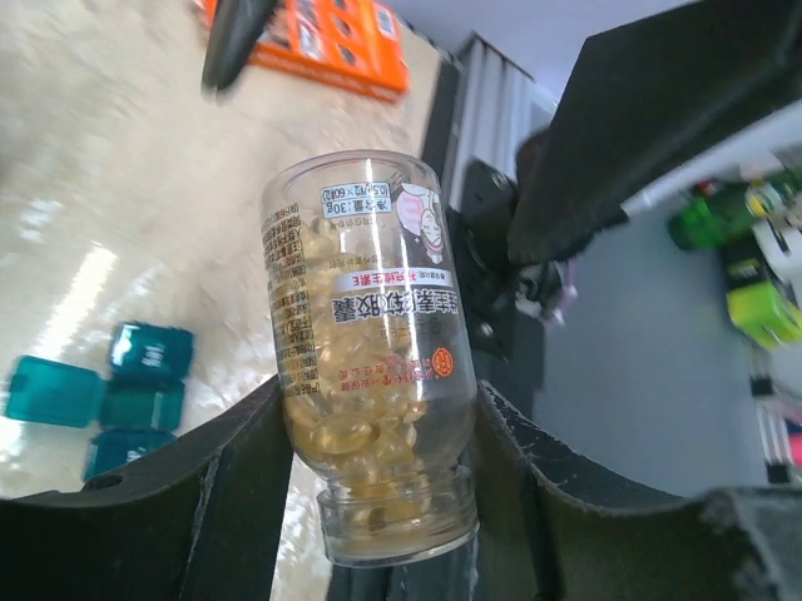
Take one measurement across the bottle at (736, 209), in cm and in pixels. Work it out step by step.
Physical span: about 6.4 cm
Opposite edges: (731, 184), (742, 233)
Span in pixels = sqrt((742 - 731)^2 + (233 - 184)^2) = 50 px
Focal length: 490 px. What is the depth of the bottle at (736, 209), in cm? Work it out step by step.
Depth = focal length * physical span / span in pixels = 490 * 6.4 / 50 = 62.7 cm
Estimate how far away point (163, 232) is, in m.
0.310
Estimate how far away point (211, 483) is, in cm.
6.9
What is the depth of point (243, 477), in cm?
7.2
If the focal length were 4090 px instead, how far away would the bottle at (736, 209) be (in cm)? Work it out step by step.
Depth = focal length * physical span / span in pixels = 4090 * 6.4 / 50 = 523.5 cm
